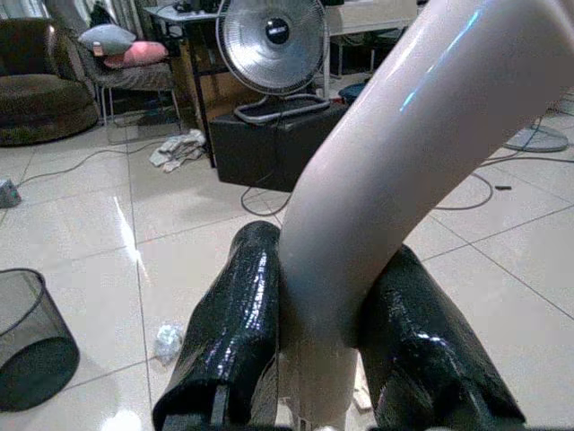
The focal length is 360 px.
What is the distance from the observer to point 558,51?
0.276 ft

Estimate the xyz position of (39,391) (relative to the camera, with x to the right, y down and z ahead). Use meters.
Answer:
(-0.565, 0.411, 0.836)

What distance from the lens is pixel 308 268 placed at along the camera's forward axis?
2.66 inches

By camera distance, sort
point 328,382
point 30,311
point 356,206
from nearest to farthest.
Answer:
point 356,206 < point 328,382 < point 30,311

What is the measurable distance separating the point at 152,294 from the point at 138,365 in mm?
238

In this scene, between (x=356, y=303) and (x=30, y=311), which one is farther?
(x=30, y=311)

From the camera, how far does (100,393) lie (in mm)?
844

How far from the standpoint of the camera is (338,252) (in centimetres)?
6.4

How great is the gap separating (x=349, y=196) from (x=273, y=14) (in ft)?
4.827

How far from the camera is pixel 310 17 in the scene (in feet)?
4.493

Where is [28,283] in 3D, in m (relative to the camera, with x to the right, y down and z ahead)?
(-0.601, 0.167, 0.847)

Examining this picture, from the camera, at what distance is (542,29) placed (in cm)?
8.2

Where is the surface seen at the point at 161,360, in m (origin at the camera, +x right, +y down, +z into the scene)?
(-0.304, 0.363, 0.887)

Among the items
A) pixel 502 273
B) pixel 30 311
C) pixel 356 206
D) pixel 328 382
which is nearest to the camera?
pixel 356 206

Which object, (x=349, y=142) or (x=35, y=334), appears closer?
(x=349, y=142)

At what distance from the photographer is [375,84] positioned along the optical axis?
64 millimetres

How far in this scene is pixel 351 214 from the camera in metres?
0.062

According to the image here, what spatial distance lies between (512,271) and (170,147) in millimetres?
1539

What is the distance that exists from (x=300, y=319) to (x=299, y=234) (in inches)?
0.70

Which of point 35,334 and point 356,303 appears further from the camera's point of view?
point 35,334

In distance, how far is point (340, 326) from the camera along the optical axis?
74 mm

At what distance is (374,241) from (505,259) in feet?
4.005

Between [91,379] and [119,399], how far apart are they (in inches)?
4.05
